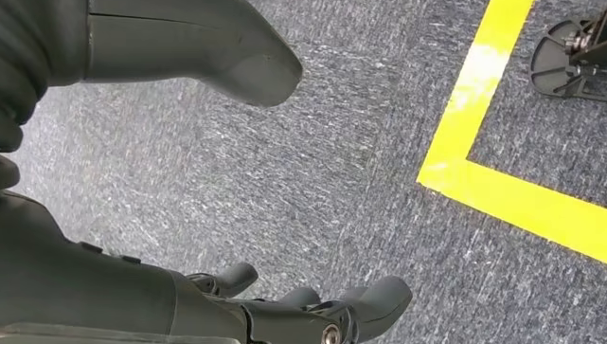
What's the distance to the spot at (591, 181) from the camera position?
About 53.8 centimetres from the camera.
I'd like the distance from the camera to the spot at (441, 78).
I'd say 69.4 centimetres.
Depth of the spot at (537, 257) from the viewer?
56.5 centimetres, roughly.
